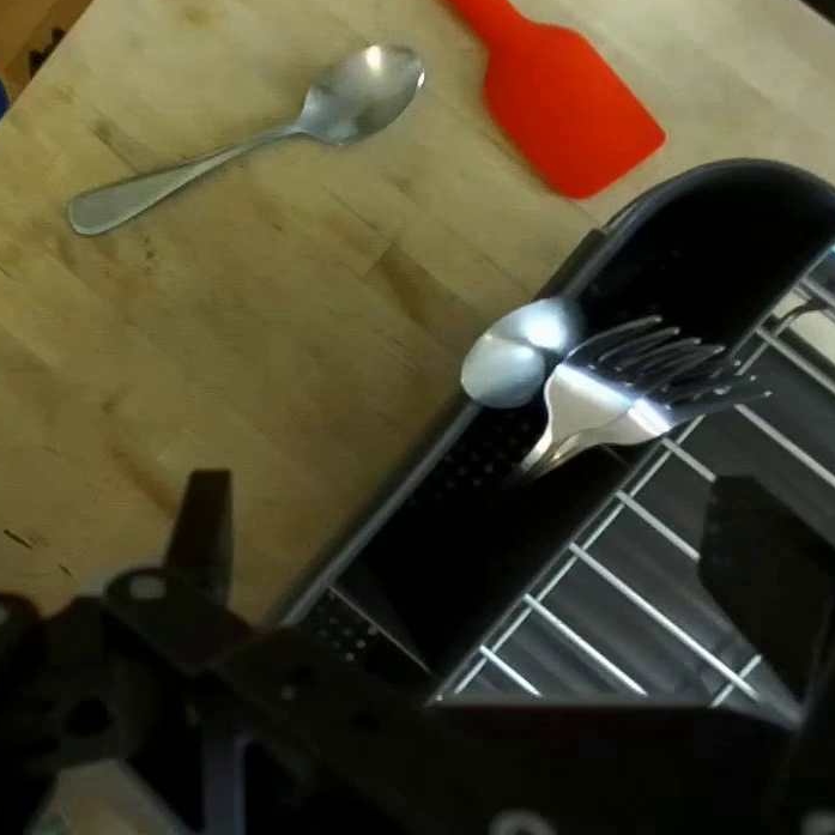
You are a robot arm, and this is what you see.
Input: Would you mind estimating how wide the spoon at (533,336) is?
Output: 2.2 centimetres
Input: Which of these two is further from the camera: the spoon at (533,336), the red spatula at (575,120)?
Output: The red spatula
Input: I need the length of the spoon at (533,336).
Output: 4.1 centimetres
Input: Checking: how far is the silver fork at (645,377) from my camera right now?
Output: 26.0 centimetres
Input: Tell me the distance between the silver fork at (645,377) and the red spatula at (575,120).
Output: 21.0 centimetres
